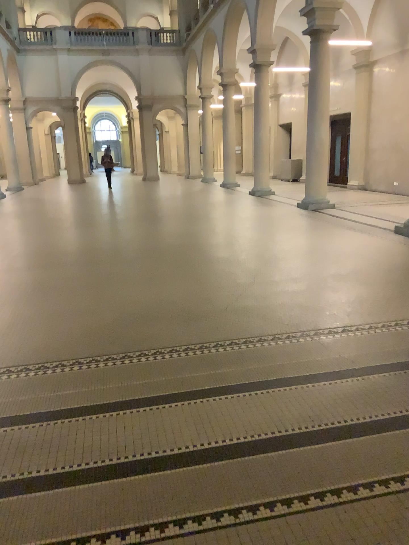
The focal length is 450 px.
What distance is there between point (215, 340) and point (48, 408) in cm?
144

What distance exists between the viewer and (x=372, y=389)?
289 cm

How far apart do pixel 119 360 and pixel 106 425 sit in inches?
34.7

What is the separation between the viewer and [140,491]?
2.10 meters

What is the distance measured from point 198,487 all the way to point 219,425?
495 mm

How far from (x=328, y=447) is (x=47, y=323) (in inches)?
111

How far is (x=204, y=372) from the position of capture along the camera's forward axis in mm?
3221

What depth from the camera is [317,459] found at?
7.46 ft

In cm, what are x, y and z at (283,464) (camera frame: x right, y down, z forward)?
(40, 99, 226)

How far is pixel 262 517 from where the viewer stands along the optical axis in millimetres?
1933

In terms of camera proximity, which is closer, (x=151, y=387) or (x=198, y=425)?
(x=198, y=425)

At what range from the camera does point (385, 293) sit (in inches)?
184

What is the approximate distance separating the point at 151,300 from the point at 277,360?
1779 millimetres

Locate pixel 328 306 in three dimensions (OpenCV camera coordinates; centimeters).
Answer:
(121, 39, 441)

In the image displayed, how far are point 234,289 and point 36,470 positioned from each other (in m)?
3.05

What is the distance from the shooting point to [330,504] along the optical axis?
1.98 m

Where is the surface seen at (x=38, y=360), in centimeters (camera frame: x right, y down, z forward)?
(-128, 72, 351)

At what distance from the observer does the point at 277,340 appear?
12.2 feet

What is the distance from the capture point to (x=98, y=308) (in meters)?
4.53
